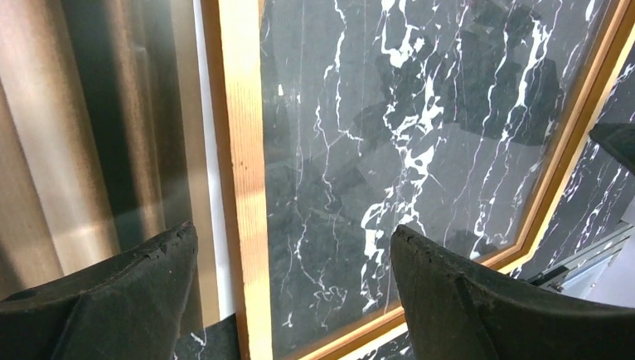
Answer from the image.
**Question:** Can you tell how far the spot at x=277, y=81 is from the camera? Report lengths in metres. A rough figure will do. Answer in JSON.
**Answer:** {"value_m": 0.17}

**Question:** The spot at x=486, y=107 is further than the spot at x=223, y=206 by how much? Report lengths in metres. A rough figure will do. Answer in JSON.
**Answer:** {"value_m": 0.09}

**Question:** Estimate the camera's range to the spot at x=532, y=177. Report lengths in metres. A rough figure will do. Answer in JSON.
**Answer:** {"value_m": 0.36}

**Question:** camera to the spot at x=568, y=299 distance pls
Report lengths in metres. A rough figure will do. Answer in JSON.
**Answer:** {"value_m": 0.08}

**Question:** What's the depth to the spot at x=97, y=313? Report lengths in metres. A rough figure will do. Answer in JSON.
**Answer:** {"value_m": 0.07}

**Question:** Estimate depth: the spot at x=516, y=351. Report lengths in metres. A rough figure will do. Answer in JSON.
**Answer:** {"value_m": 0.07}

